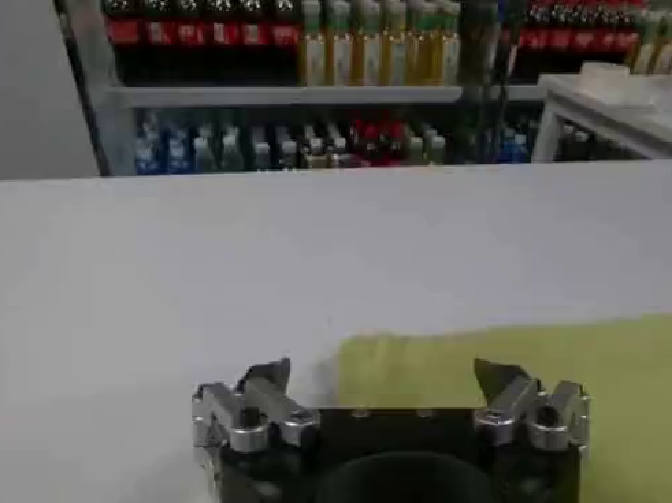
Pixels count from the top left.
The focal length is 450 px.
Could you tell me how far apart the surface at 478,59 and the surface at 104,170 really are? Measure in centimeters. 96 cm.
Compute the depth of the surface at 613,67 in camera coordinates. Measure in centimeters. 100 cm.
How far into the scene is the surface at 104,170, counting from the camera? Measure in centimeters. 108 cm.
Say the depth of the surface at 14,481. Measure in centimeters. 21 cm.
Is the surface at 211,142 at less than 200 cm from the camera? Yes.
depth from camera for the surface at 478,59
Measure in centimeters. 115 cm.
